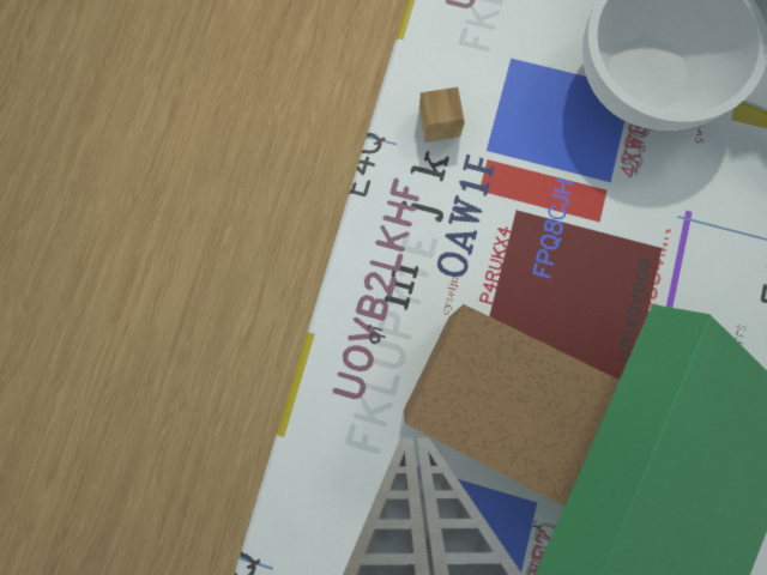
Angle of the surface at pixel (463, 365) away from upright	90°
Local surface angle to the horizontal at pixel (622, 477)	55°
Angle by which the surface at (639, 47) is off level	0°
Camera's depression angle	82°
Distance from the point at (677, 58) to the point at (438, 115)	147 millimeters
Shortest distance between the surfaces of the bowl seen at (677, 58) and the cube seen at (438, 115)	67 millimeters
